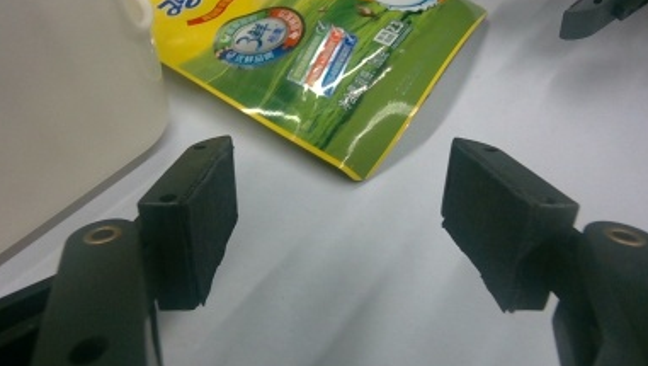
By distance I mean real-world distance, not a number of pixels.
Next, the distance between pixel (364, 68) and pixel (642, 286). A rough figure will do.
117 mm
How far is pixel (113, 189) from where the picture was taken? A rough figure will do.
135 mm
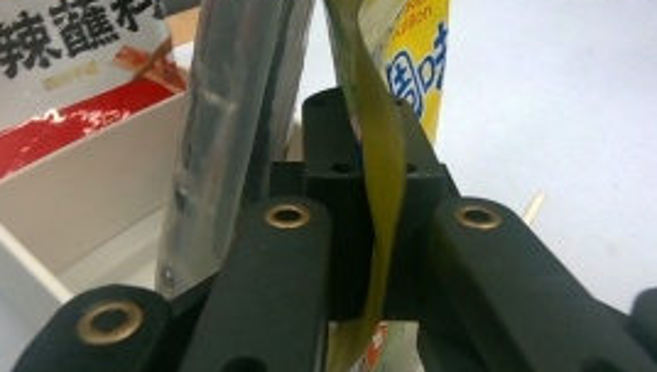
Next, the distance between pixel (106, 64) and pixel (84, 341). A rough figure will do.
231 mm
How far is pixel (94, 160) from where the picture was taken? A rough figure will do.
230 mm
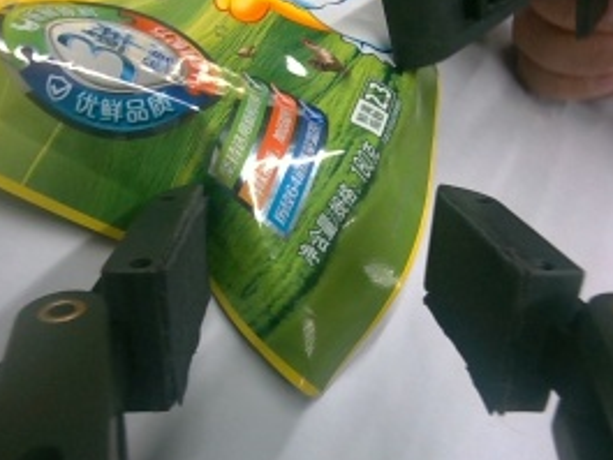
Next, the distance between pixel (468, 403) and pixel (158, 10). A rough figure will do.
122 mm
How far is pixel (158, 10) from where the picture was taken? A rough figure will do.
113 mm
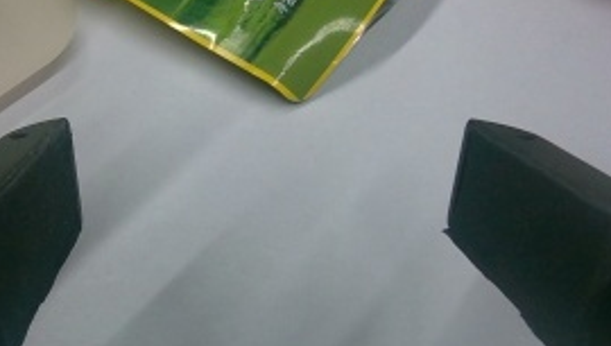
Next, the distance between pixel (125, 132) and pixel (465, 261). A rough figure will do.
102 mm
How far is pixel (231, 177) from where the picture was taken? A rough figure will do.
139 mm
